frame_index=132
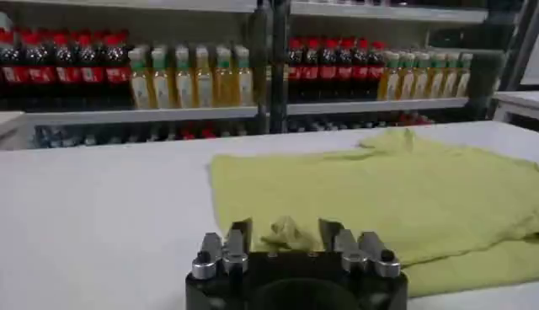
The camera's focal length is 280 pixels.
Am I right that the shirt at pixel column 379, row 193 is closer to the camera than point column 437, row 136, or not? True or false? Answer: true
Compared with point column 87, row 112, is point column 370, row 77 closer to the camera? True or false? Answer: false
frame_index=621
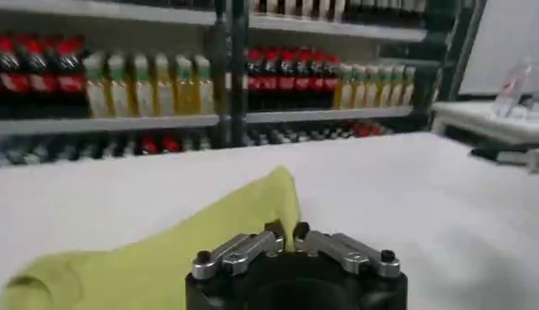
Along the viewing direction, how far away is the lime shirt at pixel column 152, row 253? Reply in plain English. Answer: From the lens, the lime shirt at pixel column 152, row 253 is about 307 mm away.
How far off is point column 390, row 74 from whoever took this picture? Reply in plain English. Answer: The range from the camera to point column 390, row 74 is 1315 mm.
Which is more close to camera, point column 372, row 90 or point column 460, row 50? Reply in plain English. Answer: Of the two, point column 372, row 90 and point column 460, row 50, the one nearest the camera is point column 372, row 90.
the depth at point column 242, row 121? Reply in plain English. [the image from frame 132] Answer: The scene depth at point column 242, row 121 is 1257 mm.
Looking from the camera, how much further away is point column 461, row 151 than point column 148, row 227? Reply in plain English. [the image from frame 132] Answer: How much farther point column 461, row 151 is than point column 148, row 227 from the camera: 221 mm.
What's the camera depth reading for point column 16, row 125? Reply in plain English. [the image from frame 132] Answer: Point column 16, row 125 has a depth from the camera of 643 mm.
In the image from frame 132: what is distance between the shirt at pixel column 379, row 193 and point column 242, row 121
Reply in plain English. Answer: A string stretched from the shirt at pixel column 379, row 193 to point column 242, row 121 would measure 945 mm.
